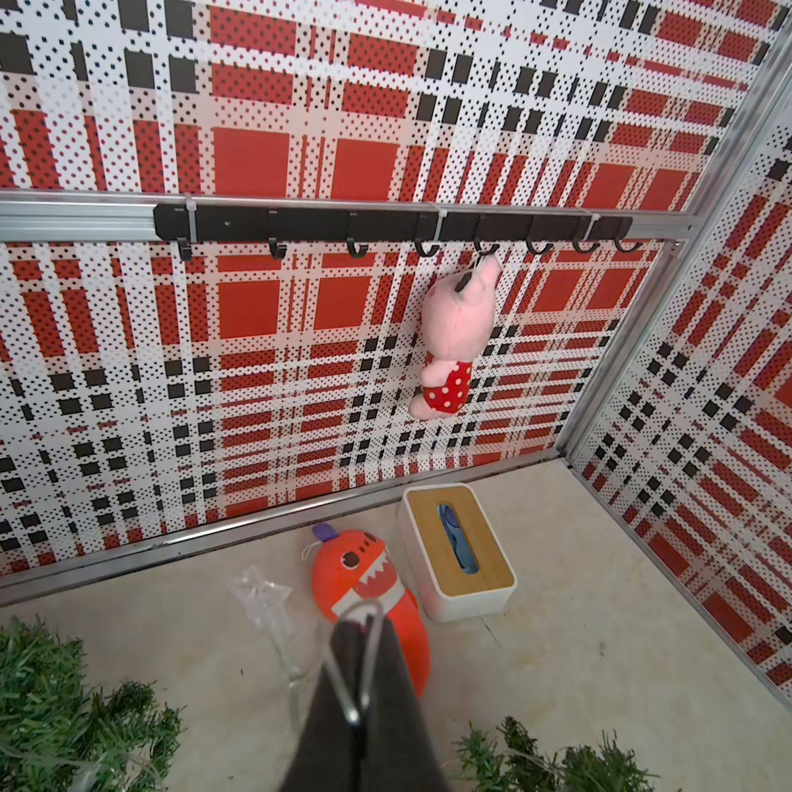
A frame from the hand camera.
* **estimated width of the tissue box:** 137 mm
